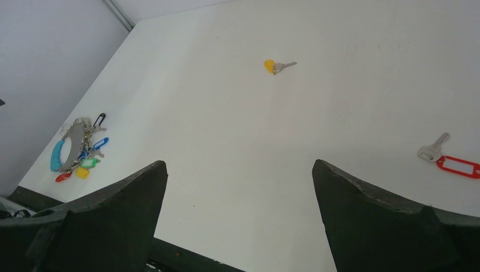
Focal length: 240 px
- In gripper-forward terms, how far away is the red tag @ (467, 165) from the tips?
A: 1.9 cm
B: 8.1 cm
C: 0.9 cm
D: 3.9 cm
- B
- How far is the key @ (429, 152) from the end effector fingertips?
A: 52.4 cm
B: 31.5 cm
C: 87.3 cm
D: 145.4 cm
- B
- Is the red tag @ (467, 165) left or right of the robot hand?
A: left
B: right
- B
